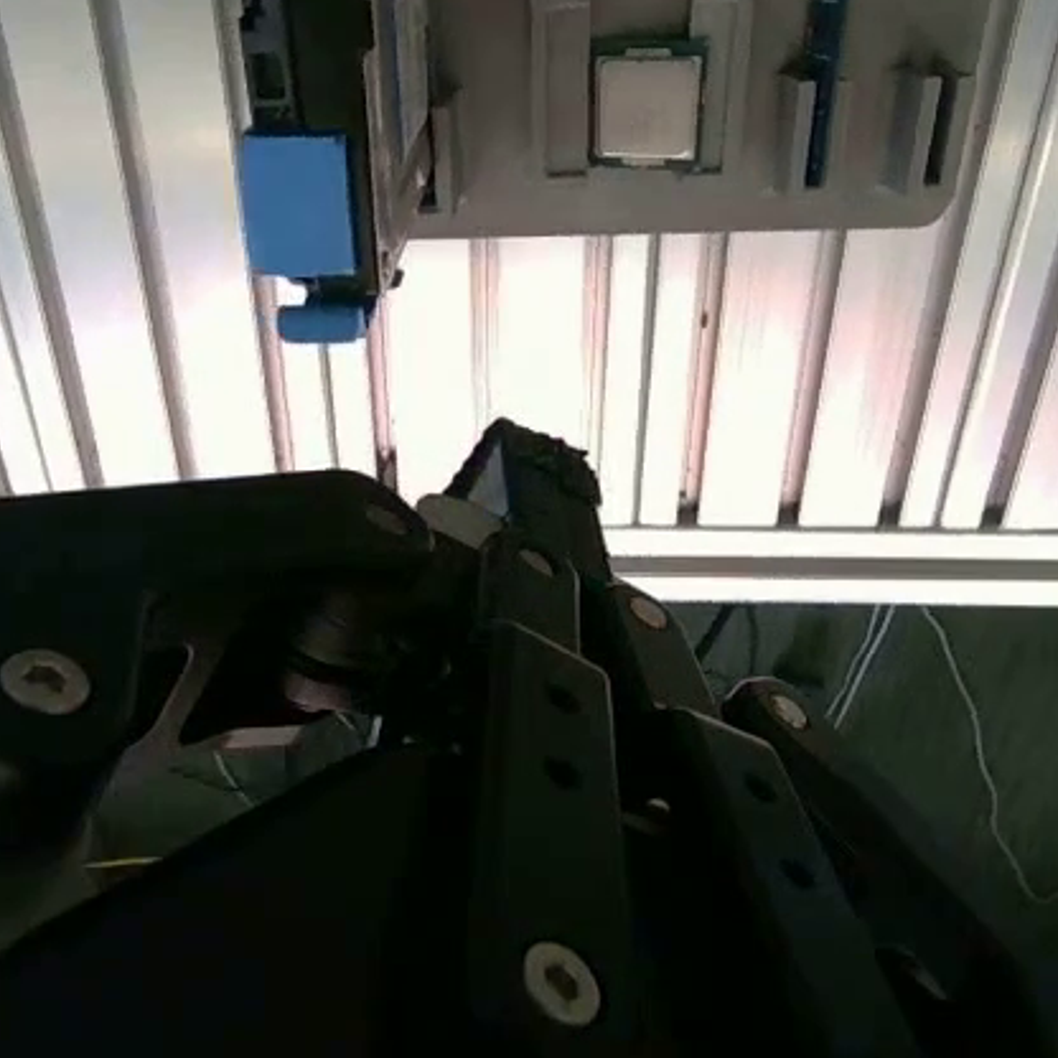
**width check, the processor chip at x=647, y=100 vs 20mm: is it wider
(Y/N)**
Y

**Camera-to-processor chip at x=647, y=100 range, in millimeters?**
The processor chip at x=647, y=100 sits about 309mm away.

